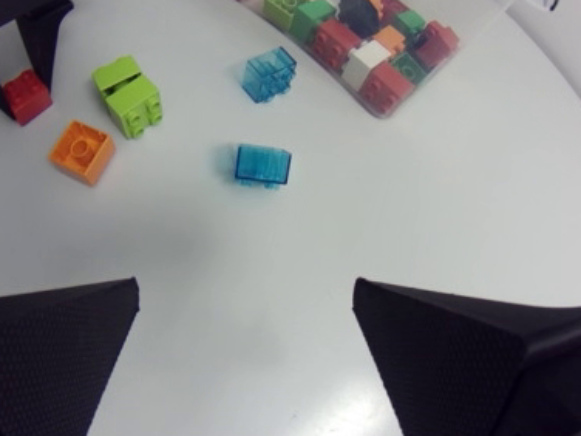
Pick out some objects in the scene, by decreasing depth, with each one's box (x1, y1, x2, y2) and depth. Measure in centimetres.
blue translucent toy block: [243, 46, 297, 104], 23.1 cm
orange toy block: [49, 121, 116, 186], 21.6 cm
lime green toy block: [93, 56, 141, 102], 21.3 cm
lime green toy block: [107, 76, 162, 139], 20.9 cm
lime green toy block: [391, 53, 428, 85], 20.5 cm
blue translucent toy block: [235, 144, 292, 189], 20.5 cm
orange toy block: [372, 26, 405, 57], 19.9 cm
lime green toy block: [392, 9, 426, 45], 17.8 cm

